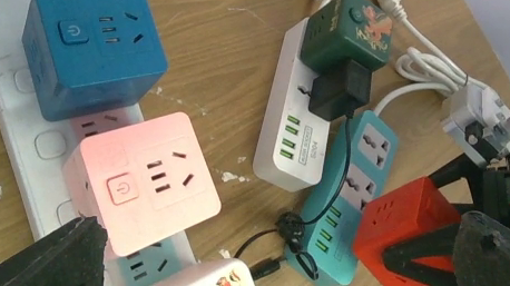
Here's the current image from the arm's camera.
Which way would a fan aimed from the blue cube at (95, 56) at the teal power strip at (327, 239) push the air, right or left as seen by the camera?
Right.
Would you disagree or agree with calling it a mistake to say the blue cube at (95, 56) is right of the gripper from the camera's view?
Agree.
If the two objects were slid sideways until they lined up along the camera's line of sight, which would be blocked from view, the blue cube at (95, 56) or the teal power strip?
The teal power strip.
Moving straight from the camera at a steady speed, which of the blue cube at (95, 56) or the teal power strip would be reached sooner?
The blue cube.
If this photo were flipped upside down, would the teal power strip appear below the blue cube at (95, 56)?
No.
